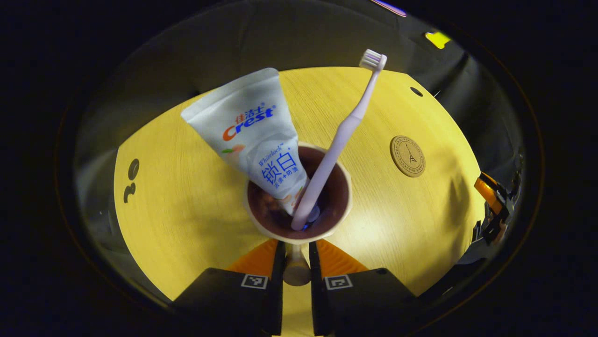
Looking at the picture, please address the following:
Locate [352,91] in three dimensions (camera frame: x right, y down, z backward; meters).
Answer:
(0.122, -0.204, -0.279)

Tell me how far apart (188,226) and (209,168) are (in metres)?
0.110

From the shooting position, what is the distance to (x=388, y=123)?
25.7cm

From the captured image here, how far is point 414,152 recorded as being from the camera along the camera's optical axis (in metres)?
0.239

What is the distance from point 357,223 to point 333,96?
27.2cm

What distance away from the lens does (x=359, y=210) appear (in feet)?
0.650

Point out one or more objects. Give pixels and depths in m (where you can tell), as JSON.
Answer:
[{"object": "cup", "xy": [299, 234]}, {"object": "toothbrush", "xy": [343, 135]}, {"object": "toothpaste", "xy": [254, 135]}, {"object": "round cork coaster", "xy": [408, 156], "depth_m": 0.234}]

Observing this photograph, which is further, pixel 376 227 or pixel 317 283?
pixel 376 227

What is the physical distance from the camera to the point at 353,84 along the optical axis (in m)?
0.291

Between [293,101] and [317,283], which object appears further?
[293,101]

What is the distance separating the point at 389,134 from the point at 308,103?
174mm

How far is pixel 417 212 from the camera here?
7.86 inches

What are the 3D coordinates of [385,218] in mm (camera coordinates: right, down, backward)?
(137, 83, -195)

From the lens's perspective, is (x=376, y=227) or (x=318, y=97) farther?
(x=318, y=97)

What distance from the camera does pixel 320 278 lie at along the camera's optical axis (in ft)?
0.222

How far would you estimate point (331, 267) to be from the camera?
80mm

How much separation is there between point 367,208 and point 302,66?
1.207ft

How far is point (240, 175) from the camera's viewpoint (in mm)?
206
